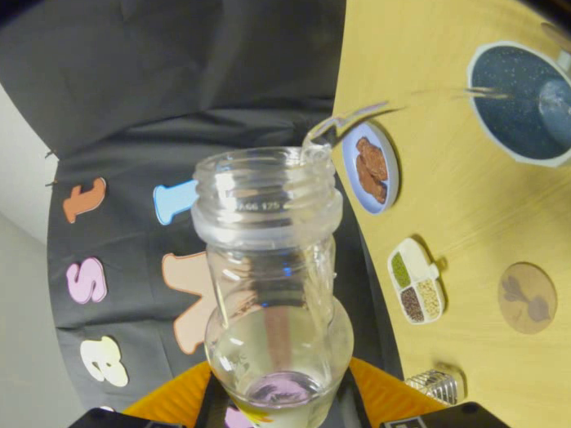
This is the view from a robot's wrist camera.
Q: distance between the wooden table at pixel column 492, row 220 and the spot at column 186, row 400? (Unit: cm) About 35.2 cm
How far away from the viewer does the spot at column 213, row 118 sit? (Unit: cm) About 91.0 cm
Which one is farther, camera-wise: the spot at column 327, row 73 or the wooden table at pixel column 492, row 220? The spot at column 327, row 73
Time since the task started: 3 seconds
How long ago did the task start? The task started 3 seconds ago.
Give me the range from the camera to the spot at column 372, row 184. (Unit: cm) About 53.9 cm
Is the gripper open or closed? Closed around a clear jar
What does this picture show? A gripper holds a clear jar above a light wooden table with a dark mug, a dish of brown food and a small divided tray, beside a black cloth with colorful letters on it.
